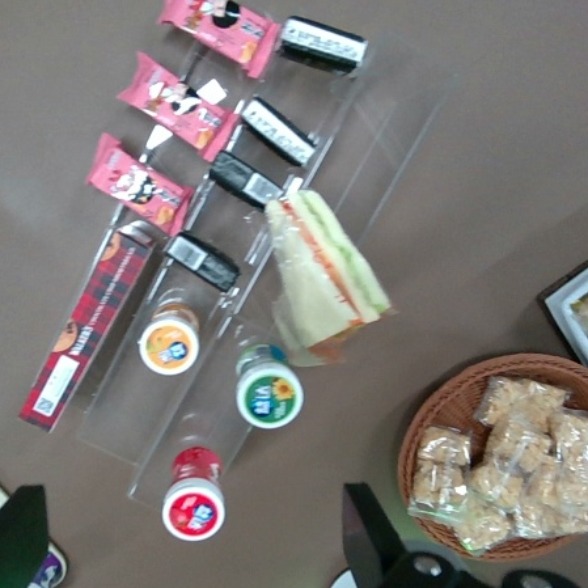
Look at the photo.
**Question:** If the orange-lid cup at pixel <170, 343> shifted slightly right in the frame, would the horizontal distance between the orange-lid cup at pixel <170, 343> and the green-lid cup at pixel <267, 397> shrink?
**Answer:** yes

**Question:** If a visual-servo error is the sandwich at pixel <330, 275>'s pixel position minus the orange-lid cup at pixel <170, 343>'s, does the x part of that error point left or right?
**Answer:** right

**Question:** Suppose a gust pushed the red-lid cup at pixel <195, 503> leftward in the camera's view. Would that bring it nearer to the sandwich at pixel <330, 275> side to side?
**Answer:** no

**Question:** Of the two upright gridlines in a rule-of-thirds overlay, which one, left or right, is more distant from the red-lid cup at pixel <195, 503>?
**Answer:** right

